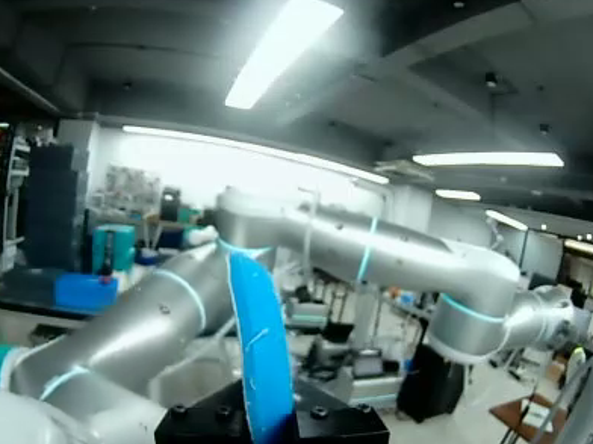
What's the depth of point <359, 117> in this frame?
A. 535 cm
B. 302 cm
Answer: A. 535 cm
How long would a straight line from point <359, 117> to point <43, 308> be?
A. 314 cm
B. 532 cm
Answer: B. 532 cm
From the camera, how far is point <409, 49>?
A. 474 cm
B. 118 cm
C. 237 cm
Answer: C. 237 cm
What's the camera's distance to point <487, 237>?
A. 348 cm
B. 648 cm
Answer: B. 648 cm
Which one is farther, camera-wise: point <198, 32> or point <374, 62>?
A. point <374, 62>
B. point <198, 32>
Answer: B. point <198, 32>
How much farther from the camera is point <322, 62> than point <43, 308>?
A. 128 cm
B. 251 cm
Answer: B. 251 cm
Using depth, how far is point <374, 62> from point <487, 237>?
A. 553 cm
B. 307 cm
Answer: A. 553 cm
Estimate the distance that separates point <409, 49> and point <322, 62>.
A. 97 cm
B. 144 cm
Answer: B. 144 cm
